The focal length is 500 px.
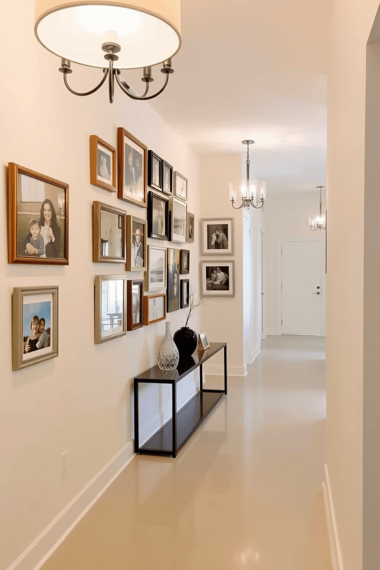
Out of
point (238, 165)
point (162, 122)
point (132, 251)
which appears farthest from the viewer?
point (238, 165)

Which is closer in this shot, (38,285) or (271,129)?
(38,285)

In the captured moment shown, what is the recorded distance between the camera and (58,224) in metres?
2.54

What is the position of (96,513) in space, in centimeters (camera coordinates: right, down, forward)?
(-53, 129, 281)

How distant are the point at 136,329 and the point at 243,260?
2.89 m

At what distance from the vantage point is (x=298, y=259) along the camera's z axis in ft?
32.9

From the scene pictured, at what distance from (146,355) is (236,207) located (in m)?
2.89

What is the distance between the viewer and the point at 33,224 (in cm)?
229

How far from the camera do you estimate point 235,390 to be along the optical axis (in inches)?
222

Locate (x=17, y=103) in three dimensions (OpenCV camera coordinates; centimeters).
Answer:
(-77, -81, 221)

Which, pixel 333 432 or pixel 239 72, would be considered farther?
pixel 239 72

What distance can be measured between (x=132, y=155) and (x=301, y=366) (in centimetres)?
444

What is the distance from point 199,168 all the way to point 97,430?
4009mm

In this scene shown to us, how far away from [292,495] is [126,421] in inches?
49.2

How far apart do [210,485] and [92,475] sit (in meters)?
0.75

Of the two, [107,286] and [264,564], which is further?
[107,286]

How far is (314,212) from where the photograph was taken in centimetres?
973

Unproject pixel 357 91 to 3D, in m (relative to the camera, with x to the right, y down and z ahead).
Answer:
(0.52, -0.60, 1.55)

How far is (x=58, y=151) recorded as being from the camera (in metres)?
2.60

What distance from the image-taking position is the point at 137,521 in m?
2.70

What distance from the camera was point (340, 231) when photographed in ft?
7.02

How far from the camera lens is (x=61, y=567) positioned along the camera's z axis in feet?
7.53

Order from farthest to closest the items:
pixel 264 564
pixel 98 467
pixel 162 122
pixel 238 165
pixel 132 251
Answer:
pixel 238 165 > pixel 162 122 > pixel 132 251 > pixel 98 467 > pixel 264 564
